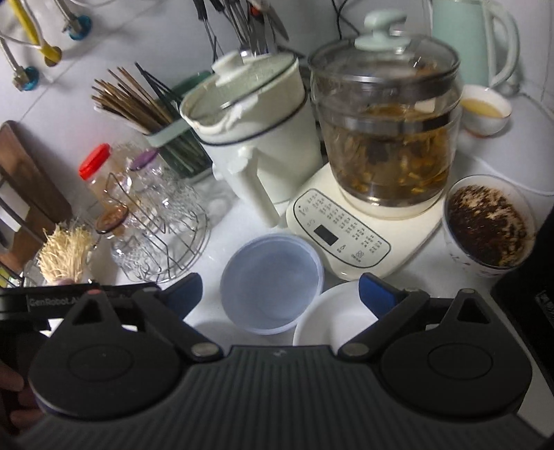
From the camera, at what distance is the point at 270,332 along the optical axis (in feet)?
0.782

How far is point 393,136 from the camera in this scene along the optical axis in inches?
7.62

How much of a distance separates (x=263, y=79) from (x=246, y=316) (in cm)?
27.0

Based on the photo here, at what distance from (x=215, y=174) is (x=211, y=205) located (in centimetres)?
5.7

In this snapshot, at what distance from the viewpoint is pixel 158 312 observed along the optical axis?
0.231 ft

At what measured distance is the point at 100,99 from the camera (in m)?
0.327

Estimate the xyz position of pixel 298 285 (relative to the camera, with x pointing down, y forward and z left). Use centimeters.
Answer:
(8.9, 30.4, -2.2)

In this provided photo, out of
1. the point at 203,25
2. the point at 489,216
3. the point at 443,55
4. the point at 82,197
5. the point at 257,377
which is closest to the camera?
the point at 257,377

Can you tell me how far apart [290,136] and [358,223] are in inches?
5.36

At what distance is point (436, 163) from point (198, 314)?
0.341 meters

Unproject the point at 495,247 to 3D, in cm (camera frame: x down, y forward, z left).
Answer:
(4.3, 22.5, -25.9)

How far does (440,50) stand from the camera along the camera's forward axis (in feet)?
0.521

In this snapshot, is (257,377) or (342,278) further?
(342,278)

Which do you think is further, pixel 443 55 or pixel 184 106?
pixel 184 106

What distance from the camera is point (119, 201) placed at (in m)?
0.325

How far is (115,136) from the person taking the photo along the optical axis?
457mm

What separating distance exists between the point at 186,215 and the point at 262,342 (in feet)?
0.723

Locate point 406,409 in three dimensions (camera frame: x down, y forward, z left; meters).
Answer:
(0.039, 0.034, -0.025)

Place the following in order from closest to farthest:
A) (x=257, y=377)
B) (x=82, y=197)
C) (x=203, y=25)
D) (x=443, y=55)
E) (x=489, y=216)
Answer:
(x=257, y=377) < (x=443, y=55) < (x=489, y=216) < (x=203, y=25) < (x=82, y=197)

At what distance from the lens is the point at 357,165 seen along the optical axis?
0.247 metres

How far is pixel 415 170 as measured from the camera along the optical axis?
0.715ft

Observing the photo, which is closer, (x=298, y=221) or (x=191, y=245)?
(x=298, y=221)

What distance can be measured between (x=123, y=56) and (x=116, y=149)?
0.195 metres
